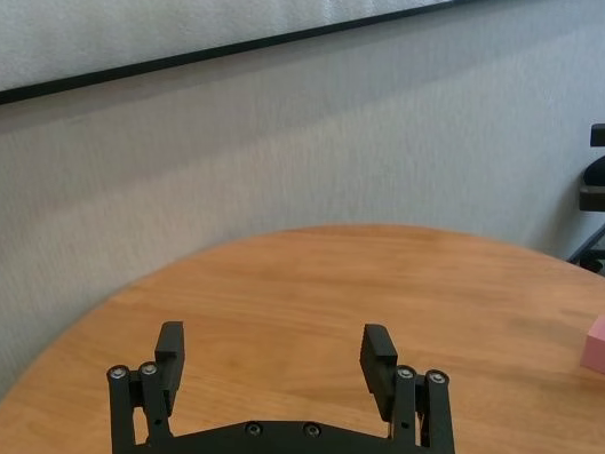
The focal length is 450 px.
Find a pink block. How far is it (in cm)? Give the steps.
Location: (599, 352)
Edges: (598, 318), (598, 371)
Apparent size = 371 - 318 = 53 px
True size: about 3.9 cm
Depth = focal length * true size / apparent size = 450 * 3.9 / 53 = 33.1 cm
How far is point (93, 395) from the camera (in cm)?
39.1
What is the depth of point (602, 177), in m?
1.500
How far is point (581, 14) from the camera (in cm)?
116.2
